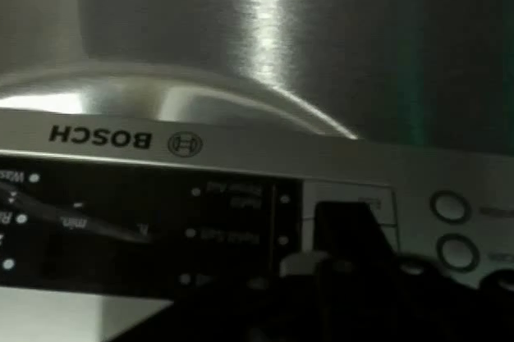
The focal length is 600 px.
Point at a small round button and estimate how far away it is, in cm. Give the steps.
Pixel: (458, 252)
Endpoints: (438, 253), (478, 253)
Apparent size = 478 - 438 = 40 px
Physical size ≈ 1.3 cm
Distance from the camera = focal length * physical size / apparent size = 600 * 1.3 / 40 = 19.5 cm
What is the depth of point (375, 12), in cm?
29.5
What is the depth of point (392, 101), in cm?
25.1
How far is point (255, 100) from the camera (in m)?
0.246
